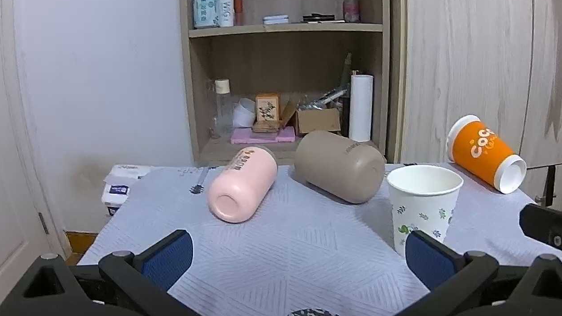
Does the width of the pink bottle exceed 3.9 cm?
Yes
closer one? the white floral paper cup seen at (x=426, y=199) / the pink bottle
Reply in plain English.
Comparing the white floral paper cup seen at (x=426, y=199) with the pink bottle, the nearer to the camera is the white floral paper cup.
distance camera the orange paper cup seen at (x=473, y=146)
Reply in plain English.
Looking through the camera, the orange paper cup seen at (x=473, y=146) is about 46.4 cm away.
